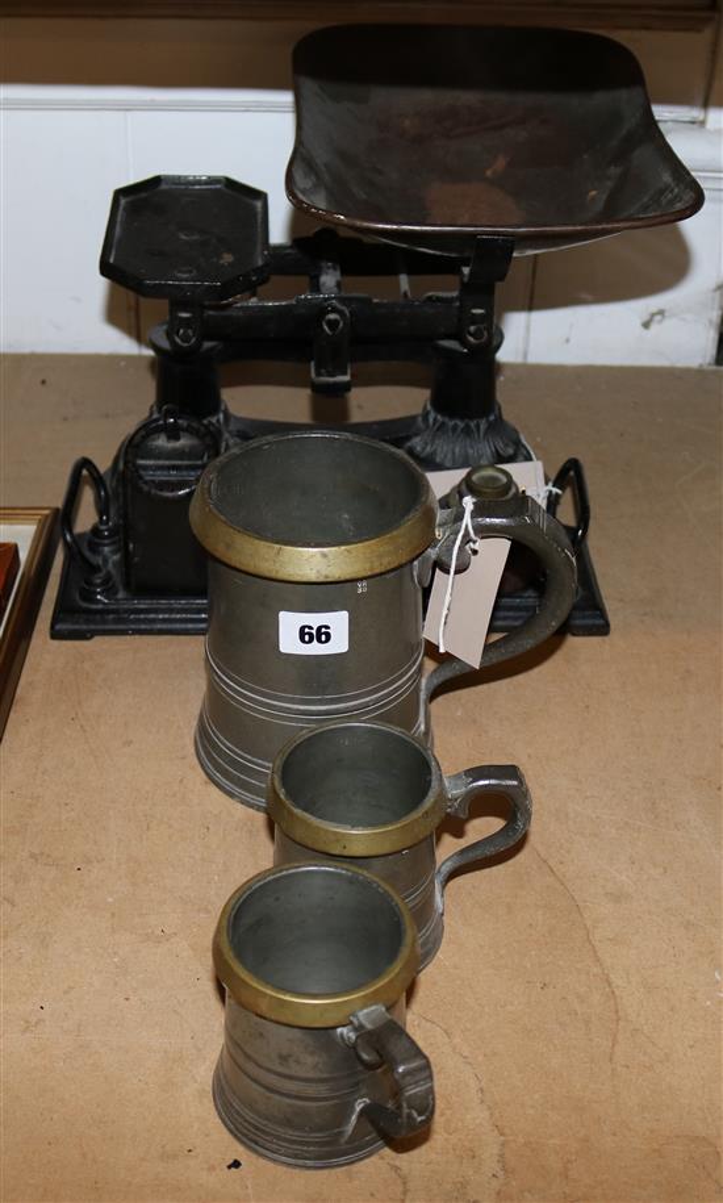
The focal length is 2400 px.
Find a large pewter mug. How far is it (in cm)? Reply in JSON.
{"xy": [335, 590], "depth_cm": 122.0}
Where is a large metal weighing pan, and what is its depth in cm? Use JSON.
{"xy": [480, 136], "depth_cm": 153.2}
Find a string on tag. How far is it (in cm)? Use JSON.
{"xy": [454, 564], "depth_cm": 127.5}
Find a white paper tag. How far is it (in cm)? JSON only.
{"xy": [475, 576], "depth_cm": 130.9}
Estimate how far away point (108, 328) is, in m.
1.750
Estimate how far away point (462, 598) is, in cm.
131.6
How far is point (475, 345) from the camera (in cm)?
144.1
